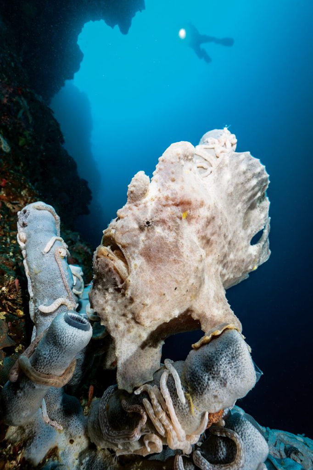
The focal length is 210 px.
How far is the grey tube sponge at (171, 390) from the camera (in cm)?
21.1
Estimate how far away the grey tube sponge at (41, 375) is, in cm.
21.7
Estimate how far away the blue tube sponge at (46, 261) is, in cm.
33.7
